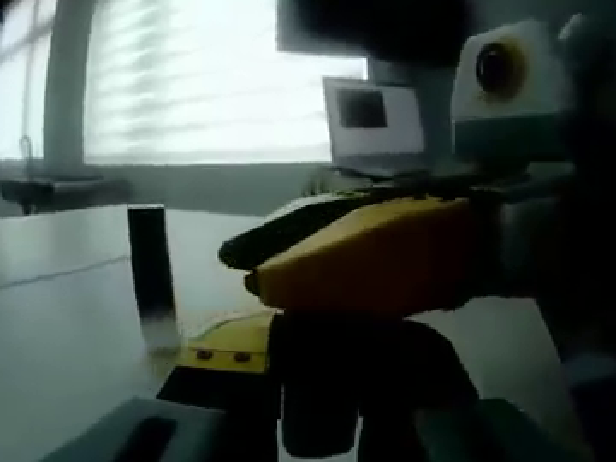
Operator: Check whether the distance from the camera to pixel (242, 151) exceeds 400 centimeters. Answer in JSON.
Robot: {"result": false}
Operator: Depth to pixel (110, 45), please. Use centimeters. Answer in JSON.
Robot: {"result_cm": 171.2}
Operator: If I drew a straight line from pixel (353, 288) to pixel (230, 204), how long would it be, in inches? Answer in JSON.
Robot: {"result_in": 57.7}
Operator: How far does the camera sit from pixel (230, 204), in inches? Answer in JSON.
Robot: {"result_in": 59.1}
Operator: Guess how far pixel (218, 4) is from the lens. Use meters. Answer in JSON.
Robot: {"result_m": 1.401}
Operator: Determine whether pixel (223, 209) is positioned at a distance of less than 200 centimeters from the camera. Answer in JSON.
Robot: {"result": true}
